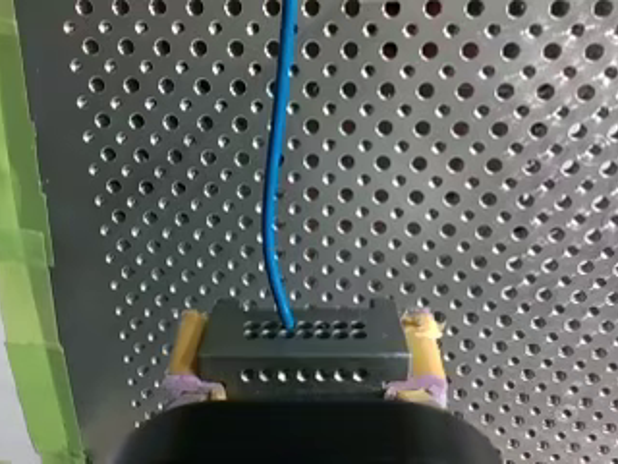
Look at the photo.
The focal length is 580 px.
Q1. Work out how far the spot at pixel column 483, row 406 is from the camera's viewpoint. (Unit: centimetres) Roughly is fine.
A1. The spot at pixel column 483, row 406 sits about 39 cm away.

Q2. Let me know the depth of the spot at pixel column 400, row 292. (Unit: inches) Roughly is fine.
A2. The spot at pixel column 400, row 292 sits about 14 in away.

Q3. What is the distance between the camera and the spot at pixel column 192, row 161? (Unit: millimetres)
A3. Roughly 336 mm from the viewpoint.

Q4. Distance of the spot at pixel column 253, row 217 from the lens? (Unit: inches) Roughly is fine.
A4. Estimated at 14 in.

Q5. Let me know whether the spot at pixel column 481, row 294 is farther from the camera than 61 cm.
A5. no

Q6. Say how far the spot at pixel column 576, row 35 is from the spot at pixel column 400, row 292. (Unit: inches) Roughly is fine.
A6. Around 7 in, point to point.

